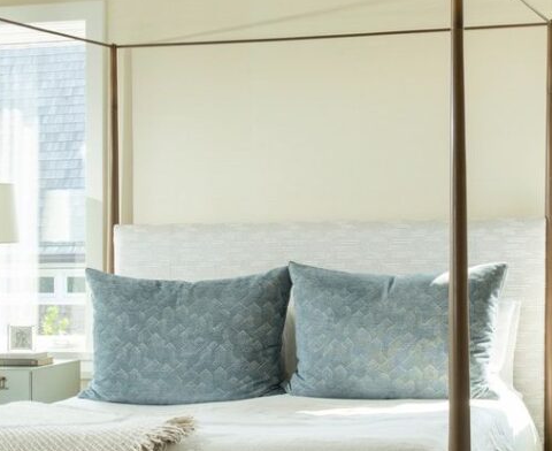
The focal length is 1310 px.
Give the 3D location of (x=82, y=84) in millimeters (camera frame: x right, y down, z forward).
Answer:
(-817, -592, 5610)

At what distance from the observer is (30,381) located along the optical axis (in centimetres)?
492

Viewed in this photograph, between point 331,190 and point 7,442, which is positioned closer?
point 7,442

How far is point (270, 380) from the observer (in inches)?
178

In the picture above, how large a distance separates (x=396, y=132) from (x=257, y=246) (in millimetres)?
706

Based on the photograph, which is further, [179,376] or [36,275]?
[36,275]

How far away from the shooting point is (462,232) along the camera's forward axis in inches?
121

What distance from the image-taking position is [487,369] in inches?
173

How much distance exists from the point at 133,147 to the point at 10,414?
192 cm

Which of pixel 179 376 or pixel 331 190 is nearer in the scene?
pixel 179 376

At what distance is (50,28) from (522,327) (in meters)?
2.36

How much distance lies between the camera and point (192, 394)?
4418 millimetres

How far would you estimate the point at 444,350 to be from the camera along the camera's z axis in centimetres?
431

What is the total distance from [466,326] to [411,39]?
7.64 ft

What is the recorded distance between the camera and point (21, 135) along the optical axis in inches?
223

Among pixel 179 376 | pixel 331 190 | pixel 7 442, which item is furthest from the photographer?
pixel 331 190

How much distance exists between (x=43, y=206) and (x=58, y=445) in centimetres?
238

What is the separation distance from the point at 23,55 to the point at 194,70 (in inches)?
31.3

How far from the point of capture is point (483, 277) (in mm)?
4508

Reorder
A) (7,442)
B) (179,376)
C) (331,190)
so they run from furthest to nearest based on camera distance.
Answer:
(331,190) → (179,376) → (7,442)

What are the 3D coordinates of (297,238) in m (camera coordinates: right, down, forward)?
(0.08, 0.05, 5.09)

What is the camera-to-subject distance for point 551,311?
483cm

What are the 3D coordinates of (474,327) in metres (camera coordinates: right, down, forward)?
(0.67, 0.35, 4.43)
